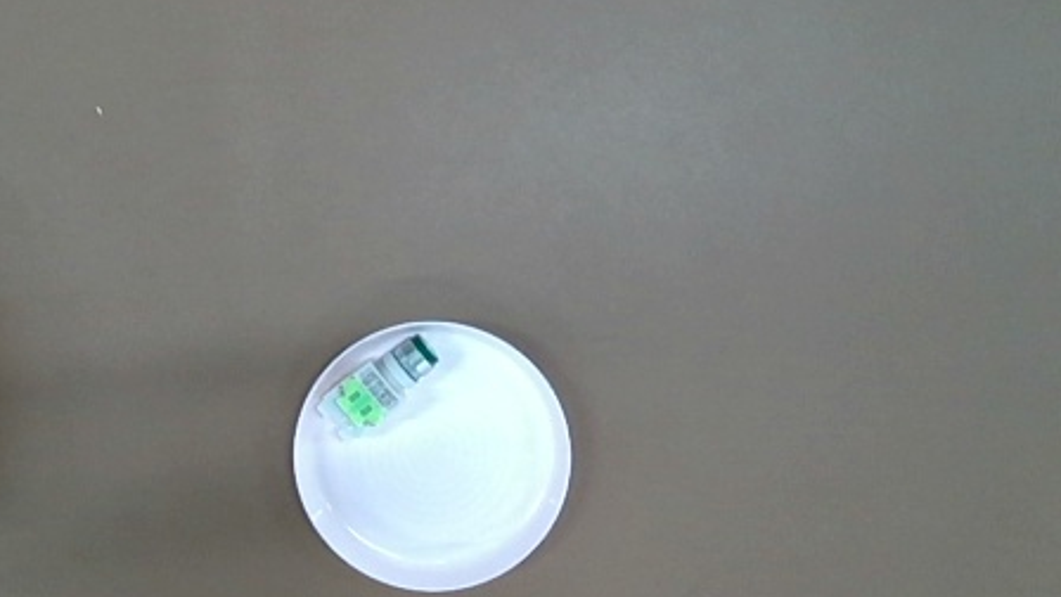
The physical width of the plate at column 434, row 503 comes out to 184mm.
